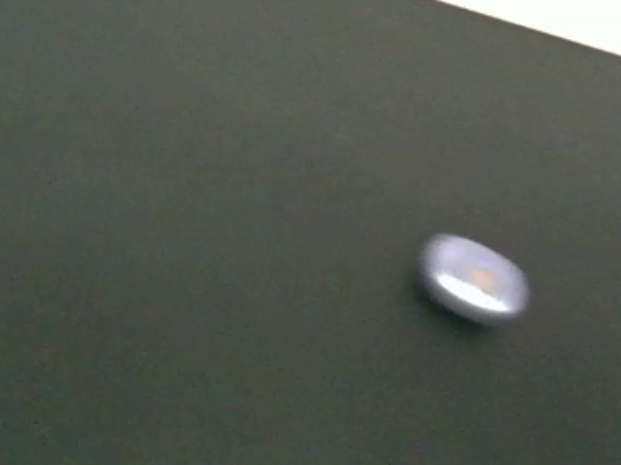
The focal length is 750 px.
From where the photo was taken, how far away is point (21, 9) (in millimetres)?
458

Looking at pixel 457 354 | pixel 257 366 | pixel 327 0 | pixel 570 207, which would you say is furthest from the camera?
pixel 327 0

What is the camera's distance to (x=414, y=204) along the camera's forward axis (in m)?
0.48

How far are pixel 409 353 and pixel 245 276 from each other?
0.10 metres

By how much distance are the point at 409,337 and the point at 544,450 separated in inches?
3.84

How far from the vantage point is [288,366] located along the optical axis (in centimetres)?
38.3

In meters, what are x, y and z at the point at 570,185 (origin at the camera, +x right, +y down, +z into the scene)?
(0.201, -0.036, 0.556)

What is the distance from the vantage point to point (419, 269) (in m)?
0.45

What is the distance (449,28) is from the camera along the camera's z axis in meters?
0.62

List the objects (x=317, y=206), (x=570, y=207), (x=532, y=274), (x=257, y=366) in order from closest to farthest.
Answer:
1. (x=257, y=366)
2. (x=317, y=206)
3. (x=532, y=274)
4. (x=570, y=207)

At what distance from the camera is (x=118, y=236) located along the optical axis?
0.39m

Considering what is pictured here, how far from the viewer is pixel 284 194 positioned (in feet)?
1.47

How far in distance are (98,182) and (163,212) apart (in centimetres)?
3.7

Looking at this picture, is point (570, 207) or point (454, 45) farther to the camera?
point (454, 45)

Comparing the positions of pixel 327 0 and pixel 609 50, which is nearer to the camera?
pixel 327 0

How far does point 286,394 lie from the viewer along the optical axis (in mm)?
373

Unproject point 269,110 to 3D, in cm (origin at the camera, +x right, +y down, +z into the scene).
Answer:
(-2.5, -7.9, 48.3)

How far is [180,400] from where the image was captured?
0.35 m

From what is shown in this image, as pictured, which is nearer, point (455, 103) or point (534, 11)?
point (455, 103)

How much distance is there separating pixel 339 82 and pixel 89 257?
0.23 m

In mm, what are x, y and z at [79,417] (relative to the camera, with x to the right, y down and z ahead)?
(-97, 79, 335)

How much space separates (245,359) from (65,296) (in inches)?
3.50

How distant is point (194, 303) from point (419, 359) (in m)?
0.13
